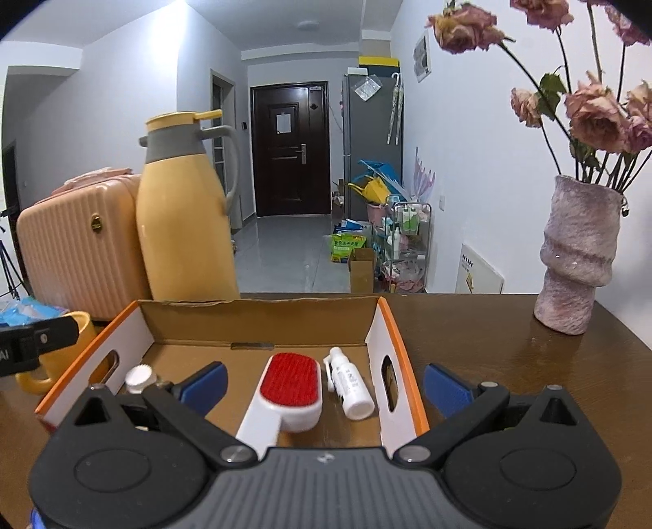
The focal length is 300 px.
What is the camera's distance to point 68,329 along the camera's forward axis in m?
0.135

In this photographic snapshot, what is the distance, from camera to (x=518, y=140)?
2.524 feet

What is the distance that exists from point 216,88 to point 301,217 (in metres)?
2.331

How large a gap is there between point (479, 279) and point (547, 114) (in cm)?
97.2

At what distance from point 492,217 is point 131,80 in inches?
120.93

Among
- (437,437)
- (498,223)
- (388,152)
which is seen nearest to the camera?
(437,437)

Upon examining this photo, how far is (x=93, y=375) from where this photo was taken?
0.257 m

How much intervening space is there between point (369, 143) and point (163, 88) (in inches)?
77.74

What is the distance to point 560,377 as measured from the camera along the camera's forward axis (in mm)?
292

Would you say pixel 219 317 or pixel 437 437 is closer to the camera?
pixel 437 437

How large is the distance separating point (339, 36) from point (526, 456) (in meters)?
4.516

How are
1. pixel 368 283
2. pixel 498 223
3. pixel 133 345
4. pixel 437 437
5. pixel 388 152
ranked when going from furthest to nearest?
1. pixel 388 152
2. pixel 368 283
3. pixel 498 223
4. pixel 133 345
5. pixel 437 437

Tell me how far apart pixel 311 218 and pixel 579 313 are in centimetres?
432.1

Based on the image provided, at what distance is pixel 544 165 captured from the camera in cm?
65.7

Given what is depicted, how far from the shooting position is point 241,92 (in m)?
3.489

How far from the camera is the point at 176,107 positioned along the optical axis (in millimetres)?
2009

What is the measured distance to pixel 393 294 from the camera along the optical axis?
0.510m

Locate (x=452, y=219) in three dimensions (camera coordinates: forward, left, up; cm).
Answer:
(147.5, -65.9, 39.1)

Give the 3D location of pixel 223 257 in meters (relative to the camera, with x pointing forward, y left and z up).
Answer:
(0.413, 0.147, 0.052)

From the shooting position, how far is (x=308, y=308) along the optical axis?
35.8cm

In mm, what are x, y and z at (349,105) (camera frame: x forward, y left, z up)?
(2411, -202, 1740)

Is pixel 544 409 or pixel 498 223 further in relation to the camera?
pixel 498 223
